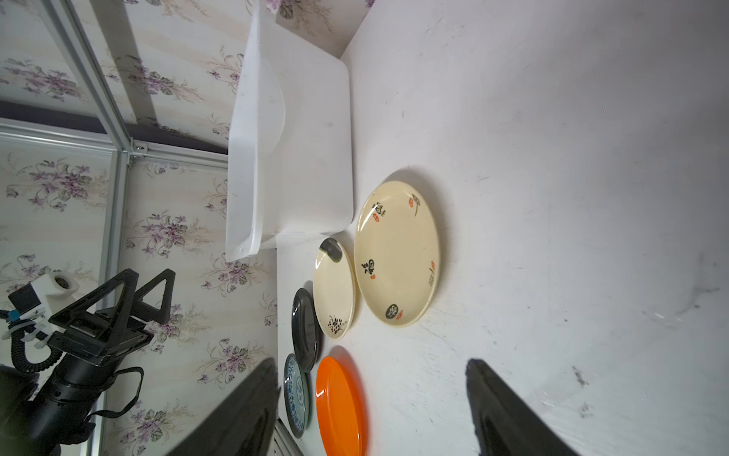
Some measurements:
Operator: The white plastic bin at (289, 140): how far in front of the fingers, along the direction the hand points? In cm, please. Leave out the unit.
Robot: 27.4
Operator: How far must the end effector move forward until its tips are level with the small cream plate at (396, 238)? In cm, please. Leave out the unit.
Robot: 20.5
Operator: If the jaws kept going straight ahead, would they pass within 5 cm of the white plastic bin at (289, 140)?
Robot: Nope
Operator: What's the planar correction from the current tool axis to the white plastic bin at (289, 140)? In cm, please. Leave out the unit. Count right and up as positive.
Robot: [-9.6, 3.3]
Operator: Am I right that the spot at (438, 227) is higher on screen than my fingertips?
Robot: Yep
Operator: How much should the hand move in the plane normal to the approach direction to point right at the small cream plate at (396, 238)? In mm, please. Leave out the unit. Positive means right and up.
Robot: [36, -63]
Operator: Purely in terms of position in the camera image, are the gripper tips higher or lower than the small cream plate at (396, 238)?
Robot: Lower
